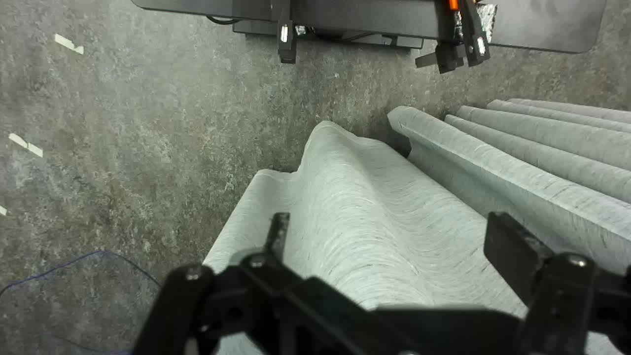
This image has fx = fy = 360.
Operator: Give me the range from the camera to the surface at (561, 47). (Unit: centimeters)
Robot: 52.5cm
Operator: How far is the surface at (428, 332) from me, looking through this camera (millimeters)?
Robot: 87mm
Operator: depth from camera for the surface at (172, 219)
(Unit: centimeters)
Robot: 135.9cm
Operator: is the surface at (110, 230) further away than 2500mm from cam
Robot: no
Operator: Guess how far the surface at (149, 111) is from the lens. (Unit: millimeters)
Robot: 1258mm
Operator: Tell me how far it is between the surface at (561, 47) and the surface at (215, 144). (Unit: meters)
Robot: 1.045m
